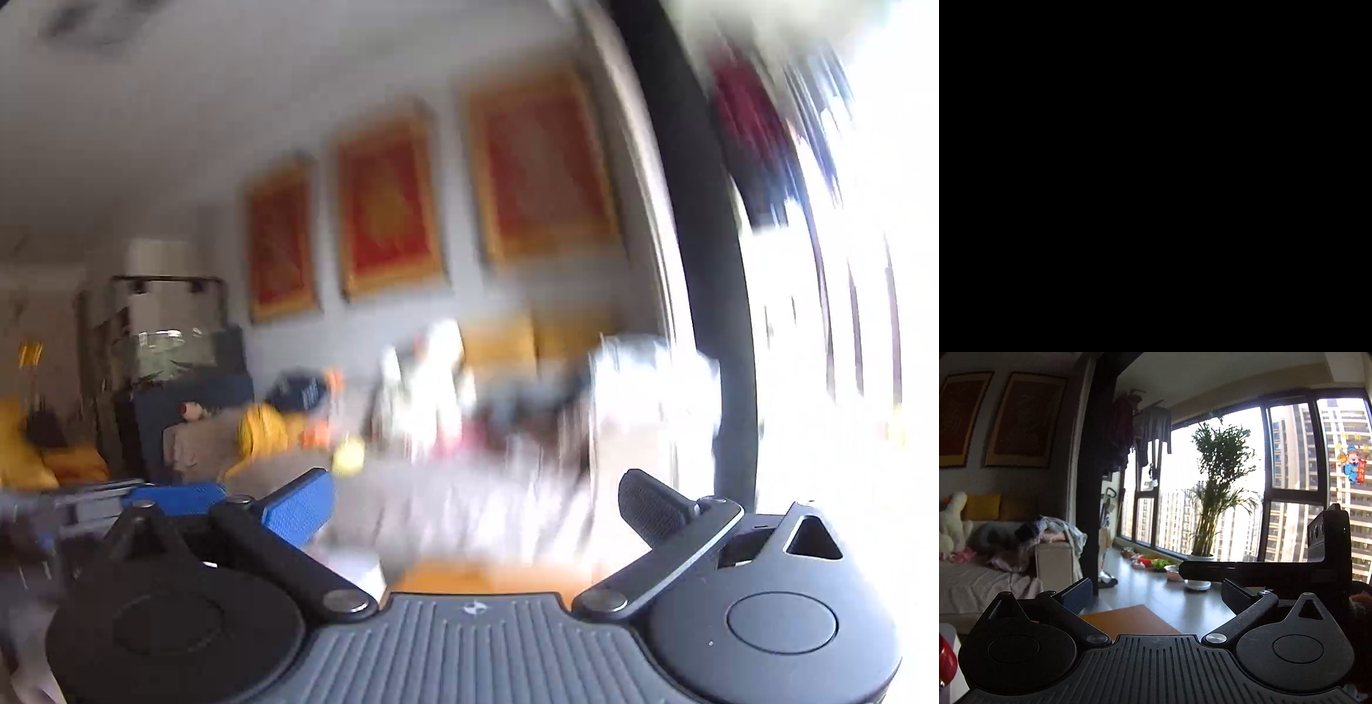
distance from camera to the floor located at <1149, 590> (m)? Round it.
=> 2.2
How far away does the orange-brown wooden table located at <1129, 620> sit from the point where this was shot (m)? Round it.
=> 0.6
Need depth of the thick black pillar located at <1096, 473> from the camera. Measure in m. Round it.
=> 1.7
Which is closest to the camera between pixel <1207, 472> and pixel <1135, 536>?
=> pixel <1207, 472>
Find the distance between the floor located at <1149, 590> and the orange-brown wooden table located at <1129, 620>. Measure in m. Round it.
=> 1.6
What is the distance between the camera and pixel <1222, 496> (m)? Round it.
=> 2.1
